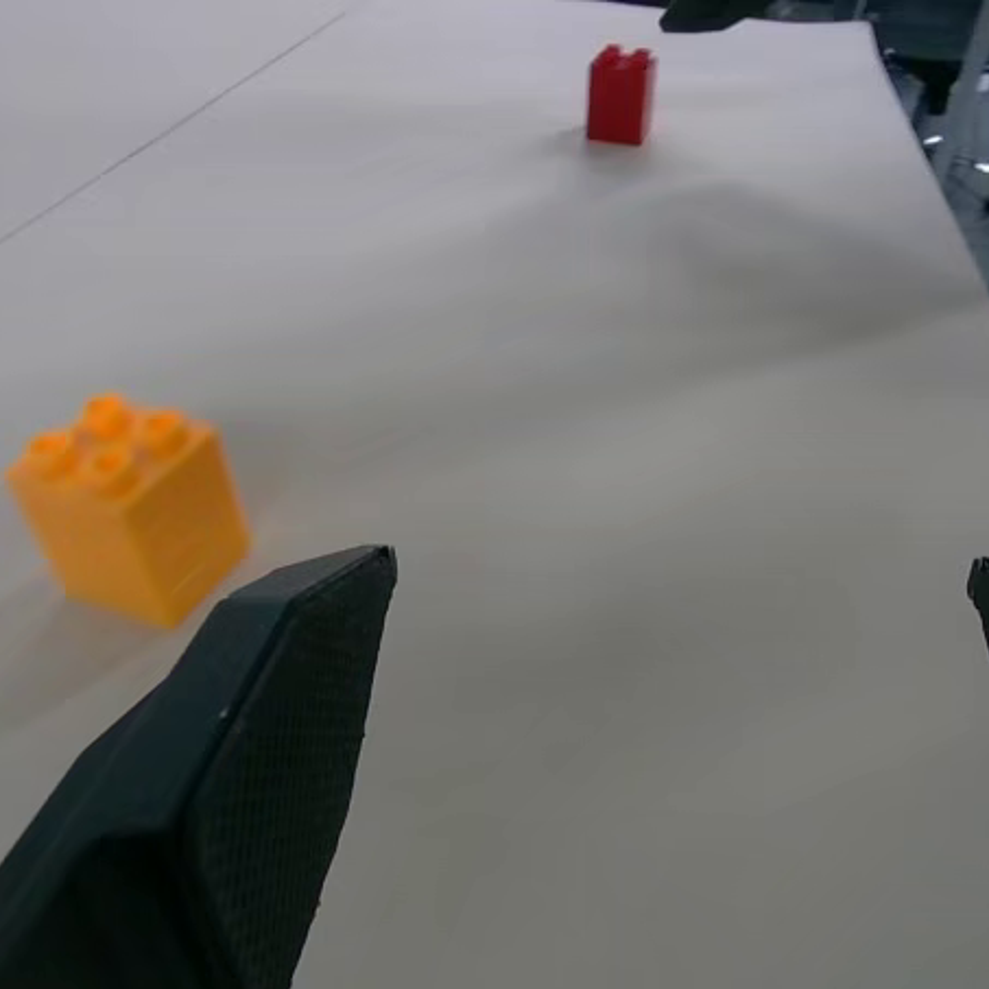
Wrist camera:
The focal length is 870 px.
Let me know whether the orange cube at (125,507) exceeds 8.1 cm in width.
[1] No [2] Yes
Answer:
1
